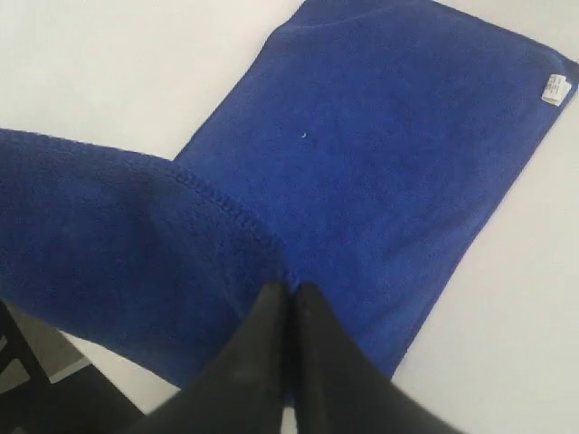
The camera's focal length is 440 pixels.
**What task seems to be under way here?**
Folding or spreading out a cloth.

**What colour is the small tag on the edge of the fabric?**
The tag is white.

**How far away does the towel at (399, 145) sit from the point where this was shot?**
Its depth is about 42.8 cm.

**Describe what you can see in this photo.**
A blue cloth lies on a pale, plain surface, with part of it lifted or folded over on the left. A small white tag is attached near its upper right corner. Dark, blurry gripper parts reach in from the bottom, and there is a dark area in the lower left corner.

